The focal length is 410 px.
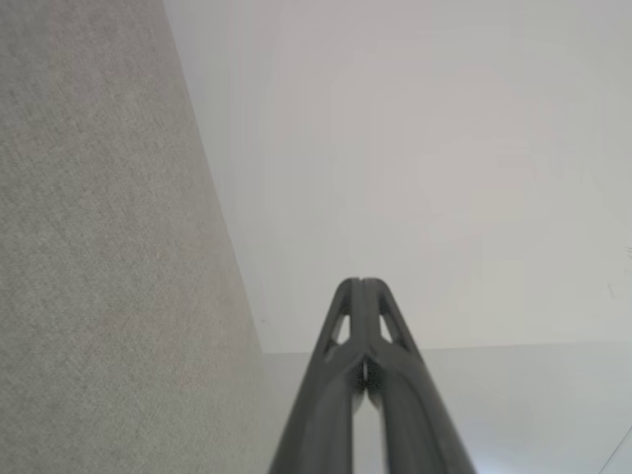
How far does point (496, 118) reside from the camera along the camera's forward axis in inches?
19.85

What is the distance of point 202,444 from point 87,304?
0.20 m

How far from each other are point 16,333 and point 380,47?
0.45 m

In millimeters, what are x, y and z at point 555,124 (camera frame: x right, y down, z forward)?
(313, -148, 491)

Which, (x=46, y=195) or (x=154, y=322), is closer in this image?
(x=46, y=195)

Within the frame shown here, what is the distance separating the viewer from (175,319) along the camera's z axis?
1.040 ft

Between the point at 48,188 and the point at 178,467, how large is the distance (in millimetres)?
231

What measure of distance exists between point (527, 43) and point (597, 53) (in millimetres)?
83

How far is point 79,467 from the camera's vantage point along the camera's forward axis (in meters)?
0.21

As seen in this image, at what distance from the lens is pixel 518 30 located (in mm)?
441

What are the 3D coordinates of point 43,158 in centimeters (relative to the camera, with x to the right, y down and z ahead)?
(-12.5, -3.6, 19.6)

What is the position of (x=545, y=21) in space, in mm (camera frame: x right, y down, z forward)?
(263, -250, 429)

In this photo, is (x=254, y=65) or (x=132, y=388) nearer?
(x=132, y=388)

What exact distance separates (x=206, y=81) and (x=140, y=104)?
27.7cm

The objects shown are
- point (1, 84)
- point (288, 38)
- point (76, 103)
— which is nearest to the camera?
point (1, 84)

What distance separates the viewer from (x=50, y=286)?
0.20 meters

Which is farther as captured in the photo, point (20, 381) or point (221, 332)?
point (221, 332)

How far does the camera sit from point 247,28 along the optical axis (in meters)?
0.49

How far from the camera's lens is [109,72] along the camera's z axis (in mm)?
251

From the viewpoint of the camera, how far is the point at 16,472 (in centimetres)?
18.1

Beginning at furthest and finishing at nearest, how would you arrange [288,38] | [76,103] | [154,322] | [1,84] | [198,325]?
[288,38] > [198,325] > [154,322] > [76,103] > [1,84]

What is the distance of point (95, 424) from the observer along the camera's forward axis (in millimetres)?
227

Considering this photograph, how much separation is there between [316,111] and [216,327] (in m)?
0.30
